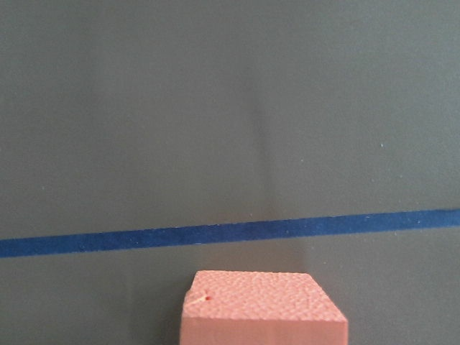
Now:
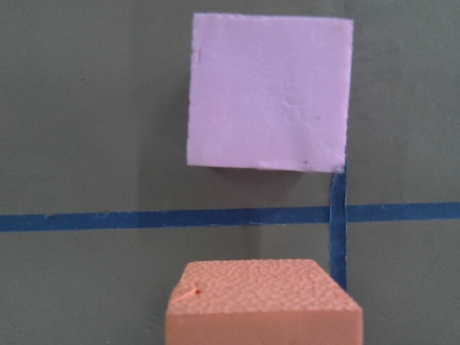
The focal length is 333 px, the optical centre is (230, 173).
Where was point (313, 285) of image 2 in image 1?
moved
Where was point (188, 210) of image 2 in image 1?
out of view
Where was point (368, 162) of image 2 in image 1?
out of view
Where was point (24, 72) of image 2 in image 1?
out of view
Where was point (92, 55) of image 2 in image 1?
out of view
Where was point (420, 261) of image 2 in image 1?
out of view
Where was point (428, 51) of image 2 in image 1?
out of view
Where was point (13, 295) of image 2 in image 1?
out of view
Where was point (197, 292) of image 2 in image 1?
moved
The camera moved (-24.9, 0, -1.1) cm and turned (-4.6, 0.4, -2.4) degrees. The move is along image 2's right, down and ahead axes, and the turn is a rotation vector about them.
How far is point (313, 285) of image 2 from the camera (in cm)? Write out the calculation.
Same point in image 1: it moved, so can't triangulate
Depth by eye ≈ 11.2 cm
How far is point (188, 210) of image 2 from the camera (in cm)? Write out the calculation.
Same point in image 1: out of view, so can't triangulate
Depth by eye ≈ 19.0 cm
